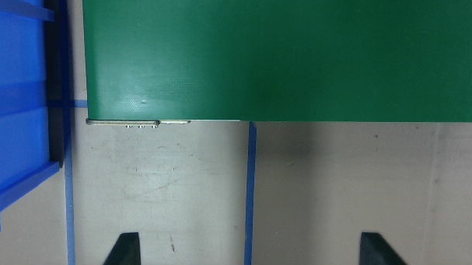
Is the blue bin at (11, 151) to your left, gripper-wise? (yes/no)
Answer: Yes
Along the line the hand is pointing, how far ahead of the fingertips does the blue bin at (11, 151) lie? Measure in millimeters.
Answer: Around 214 mm
